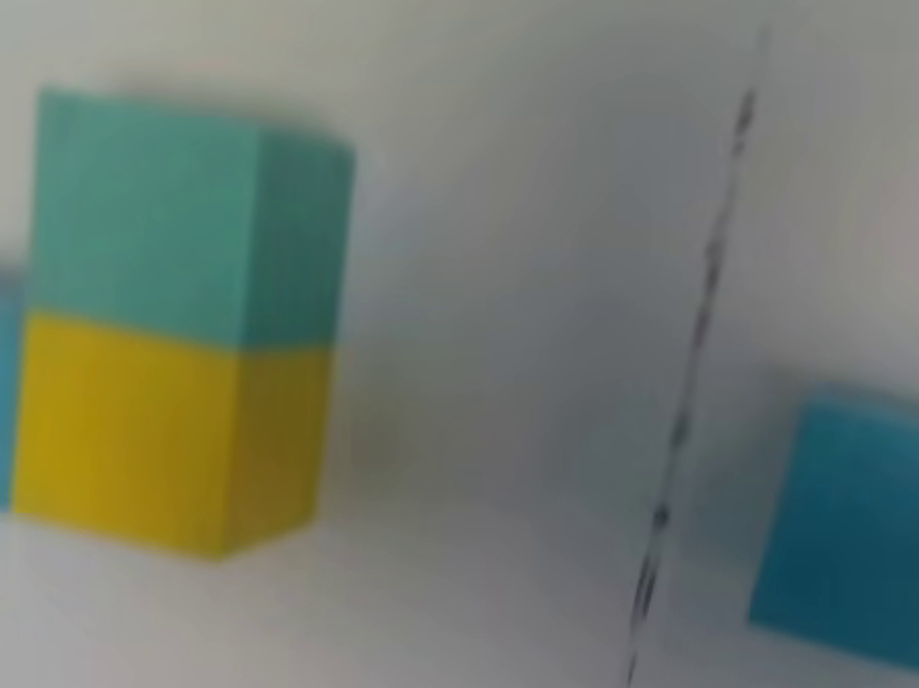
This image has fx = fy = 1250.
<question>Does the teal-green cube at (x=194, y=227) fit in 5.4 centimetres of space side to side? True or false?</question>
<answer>true</answer>
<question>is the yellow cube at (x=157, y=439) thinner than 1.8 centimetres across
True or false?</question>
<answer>false</answer>
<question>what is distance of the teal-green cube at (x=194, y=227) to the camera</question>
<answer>About 20.3 centimetres from the camera.</answer>
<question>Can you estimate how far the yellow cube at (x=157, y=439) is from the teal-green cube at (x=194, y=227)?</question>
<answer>3.6 centimetres</answer>
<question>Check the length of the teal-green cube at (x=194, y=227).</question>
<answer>I'd guess 5.4 centimetres.</answer>
